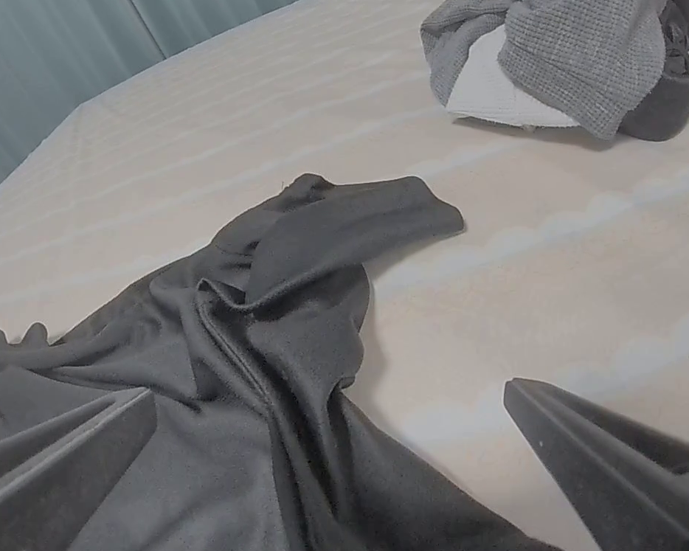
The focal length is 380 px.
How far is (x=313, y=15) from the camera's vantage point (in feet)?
2.185

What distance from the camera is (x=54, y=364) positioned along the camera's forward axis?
20.6 centimetres

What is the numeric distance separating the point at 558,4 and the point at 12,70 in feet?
6.357

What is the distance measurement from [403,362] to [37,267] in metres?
0.405

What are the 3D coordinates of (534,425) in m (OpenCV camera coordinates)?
(0.046, 0.037, 0.087)

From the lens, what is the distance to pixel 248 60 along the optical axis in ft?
1.915

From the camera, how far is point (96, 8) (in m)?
1.010

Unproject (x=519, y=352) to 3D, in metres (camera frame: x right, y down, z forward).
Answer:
(0.071, 0.033, 0.151)

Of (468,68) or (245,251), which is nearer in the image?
(245,251)

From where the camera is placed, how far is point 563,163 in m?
0.202

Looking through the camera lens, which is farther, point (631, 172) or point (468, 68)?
point (468, 68)

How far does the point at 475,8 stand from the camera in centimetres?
26.3

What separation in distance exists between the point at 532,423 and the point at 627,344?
8.3cm

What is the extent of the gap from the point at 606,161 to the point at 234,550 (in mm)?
258

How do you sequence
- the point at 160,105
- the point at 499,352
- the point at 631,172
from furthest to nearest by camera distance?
the point at 160,105
the point at 631,172
the point at 499,352

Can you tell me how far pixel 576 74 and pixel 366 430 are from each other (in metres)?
0.201

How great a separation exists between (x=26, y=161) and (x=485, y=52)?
1.150 m

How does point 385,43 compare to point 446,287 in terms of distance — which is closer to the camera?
point 446,287

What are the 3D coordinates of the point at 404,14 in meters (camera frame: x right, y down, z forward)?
(0.094, -0.372, 0.470)

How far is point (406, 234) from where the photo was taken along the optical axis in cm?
19.3

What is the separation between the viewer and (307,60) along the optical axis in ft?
1.528

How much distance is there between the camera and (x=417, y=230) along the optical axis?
19.4 centimetres

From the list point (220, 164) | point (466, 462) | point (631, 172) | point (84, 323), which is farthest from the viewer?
point (220, 164)
